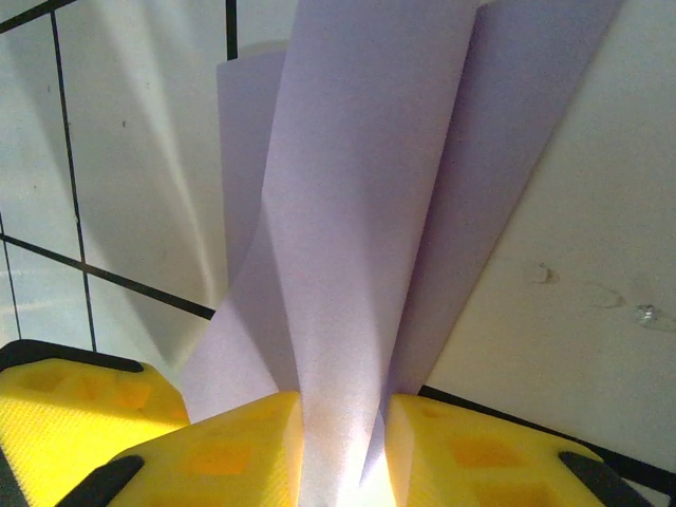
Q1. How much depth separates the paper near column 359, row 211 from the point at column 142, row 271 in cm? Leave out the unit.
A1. 7

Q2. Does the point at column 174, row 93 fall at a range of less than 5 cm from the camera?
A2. no

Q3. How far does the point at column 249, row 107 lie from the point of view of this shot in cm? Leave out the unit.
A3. 10

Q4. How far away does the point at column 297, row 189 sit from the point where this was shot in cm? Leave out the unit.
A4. 9

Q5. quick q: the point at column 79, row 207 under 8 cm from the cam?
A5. no

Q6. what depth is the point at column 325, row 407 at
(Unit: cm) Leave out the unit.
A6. 9

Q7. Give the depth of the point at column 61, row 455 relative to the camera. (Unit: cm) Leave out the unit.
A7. 11

